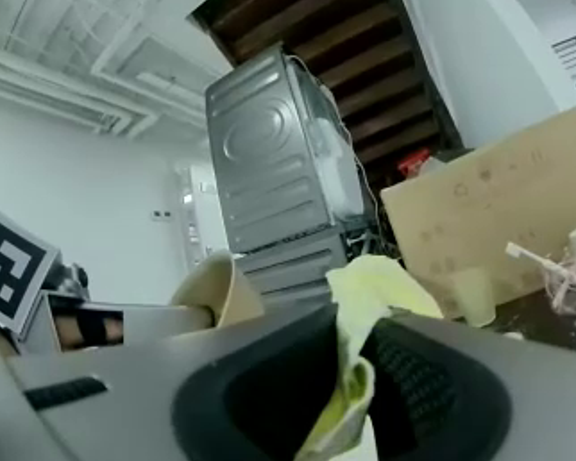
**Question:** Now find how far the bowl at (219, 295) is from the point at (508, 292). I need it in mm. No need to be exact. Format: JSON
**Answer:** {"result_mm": 554}

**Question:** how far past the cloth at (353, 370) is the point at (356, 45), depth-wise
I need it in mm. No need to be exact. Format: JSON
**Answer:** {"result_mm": 1433}

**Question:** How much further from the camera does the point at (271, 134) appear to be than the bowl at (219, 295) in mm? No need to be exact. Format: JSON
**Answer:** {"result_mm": 778}

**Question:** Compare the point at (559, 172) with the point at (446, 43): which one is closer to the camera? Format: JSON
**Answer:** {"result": "point at (559, 172)"}

